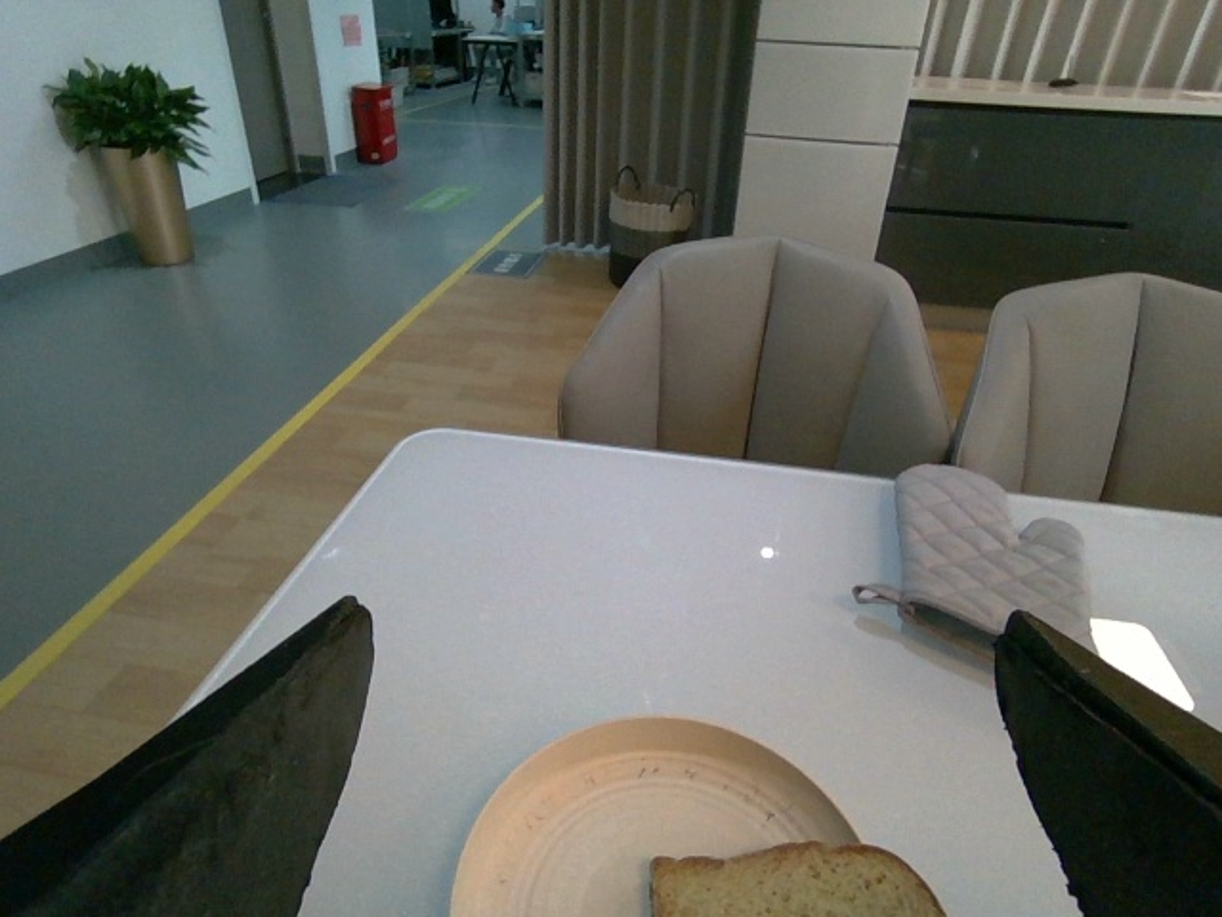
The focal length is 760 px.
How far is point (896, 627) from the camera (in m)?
0.598
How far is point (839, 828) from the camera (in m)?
0.419
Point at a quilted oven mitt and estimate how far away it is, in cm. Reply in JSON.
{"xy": [974, 572], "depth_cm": 61.9}
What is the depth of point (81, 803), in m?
0.064
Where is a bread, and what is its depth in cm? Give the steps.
Pixel: (791, 879)
Opposite edges: (652, 879), (921, 879)
Span in the image = 921 - 652 = 269 px
Real span ≈ 13.4 cm
Depth = focal length · real span / span in the image = 760 · 13.4 / 269 = 37.9 cm
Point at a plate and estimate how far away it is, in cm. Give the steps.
Pixel: (621, 793)
Opposite edges: (455, 881), (785, 761)
Span in the image = √((785 - 455)² + (881 - 761)²) = 351 px
Real span ≈ 19.9 cm
Depth = focal length · real span / span in the image = 760 · 19.9 / 351 = 43.1 cm
